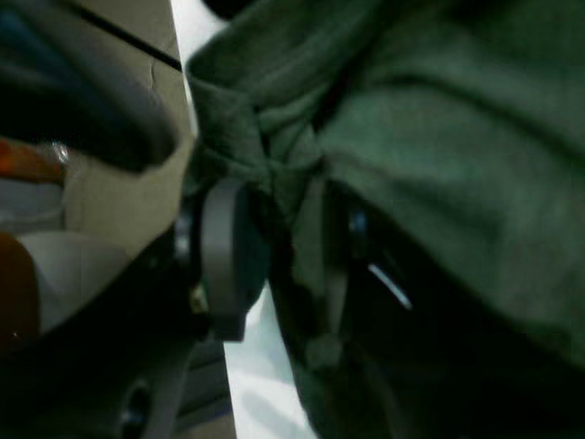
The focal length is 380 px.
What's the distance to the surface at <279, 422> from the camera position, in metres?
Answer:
around 0.172 metres
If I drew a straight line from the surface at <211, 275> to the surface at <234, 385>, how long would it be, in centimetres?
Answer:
around 12.4 centimetres
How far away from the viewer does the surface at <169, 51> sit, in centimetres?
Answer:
around 140.9 centimetres
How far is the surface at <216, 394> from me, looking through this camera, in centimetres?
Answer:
around 30.3 centimetres
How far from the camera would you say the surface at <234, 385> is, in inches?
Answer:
around 7.4 inches
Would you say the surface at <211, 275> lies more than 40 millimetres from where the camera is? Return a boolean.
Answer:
true
